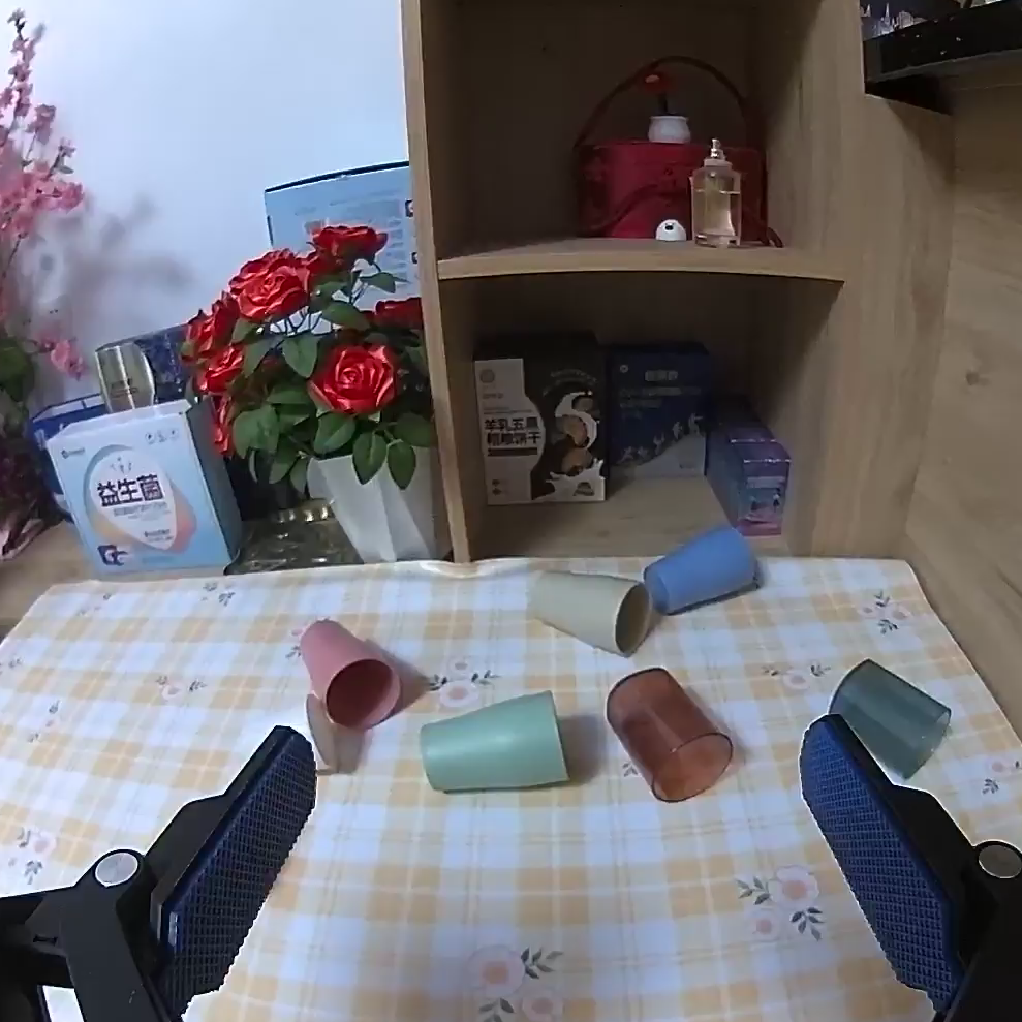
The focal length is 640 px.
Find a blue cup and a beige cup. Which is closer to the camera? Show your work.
Blue cup: pixel (708, 568), depth ≈ 65.1 cm
Beige cup: pixel (605, 610), depth ≈ 58.7 cm
Compare the depths: 58.7 < 65.1
Closer: beige cup
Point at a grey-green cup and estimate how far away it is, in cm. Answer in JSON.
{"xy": [892, 717], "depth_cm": 45.3}
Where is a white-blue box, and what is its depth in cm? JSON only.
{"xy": [146, 485], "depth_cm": 76.5}
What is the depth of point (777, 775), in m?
0.479
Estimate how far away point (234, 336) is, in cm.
55.1
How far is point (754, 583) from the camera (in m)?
0.709
